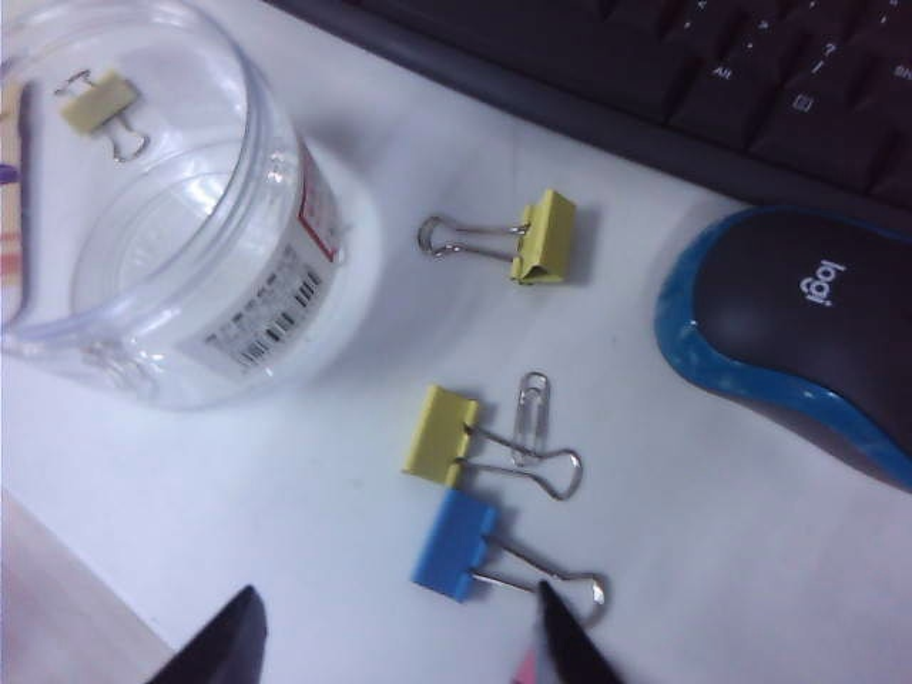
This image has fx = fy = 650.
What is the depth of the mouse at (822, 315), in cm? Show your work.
Physical size ≈ 4.9 cm
Edge pixels: (772, 416), (867, 229)
Size in the image = √((867 - 772)² + (416 - 229)²) = 210 px
Distance = focal length × physical size / size in the image = 650 × 4.9 / 210 = 15.2 cm
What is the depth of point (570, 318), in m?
0.19
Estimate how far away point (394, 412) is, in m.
0.19
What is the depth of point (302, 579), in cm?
18.1
